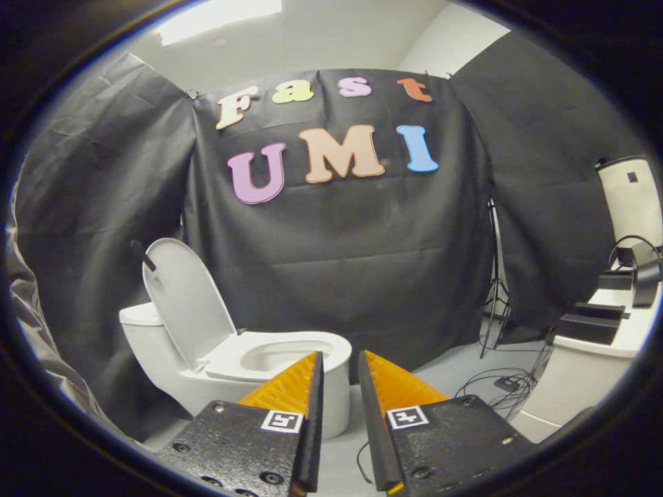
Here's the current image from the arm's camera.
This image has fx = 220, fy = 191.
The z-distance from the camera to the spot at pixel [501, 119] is 69.8cm.
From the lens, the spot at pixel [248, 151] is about 89.6cm away.
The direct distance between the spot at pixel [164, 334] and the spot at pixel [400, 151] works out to 114.0cm.
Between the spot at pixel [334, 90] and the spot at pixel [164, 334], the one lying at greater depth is the spot at pixel [334, 90].
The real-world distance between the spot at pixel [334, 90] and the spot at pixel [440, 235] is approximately 100.5cm.
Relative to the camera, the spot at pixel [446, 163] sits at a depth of 85.9cm.
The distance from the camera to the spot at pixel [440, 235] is 85.0cm.
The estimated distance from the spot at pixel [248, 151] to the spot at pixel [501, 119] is 132.8cm.
